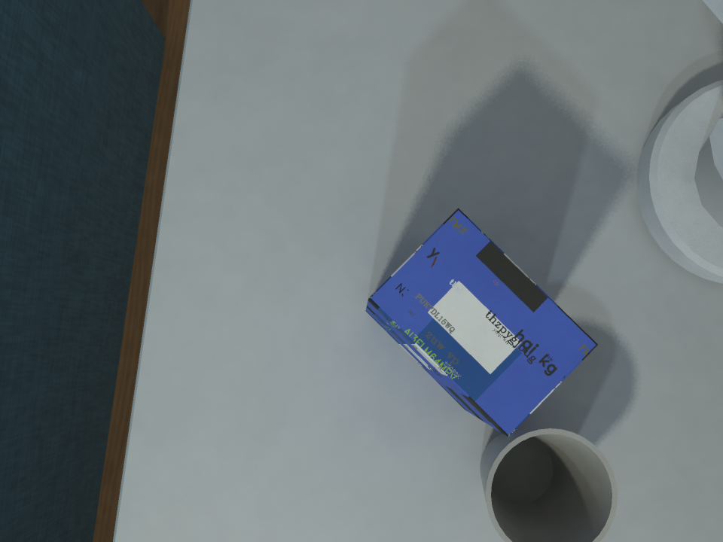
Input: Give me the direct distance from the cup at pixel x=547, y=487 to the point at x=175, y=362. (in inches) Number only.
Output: 10.4
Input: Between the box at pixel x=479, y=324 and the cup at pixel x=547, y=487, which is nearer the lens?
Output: box
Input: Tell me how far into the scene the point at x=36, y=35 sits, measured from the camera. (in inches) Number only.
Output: 34.8
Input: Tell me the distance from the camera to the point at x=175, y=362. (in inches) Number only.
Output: 25.0
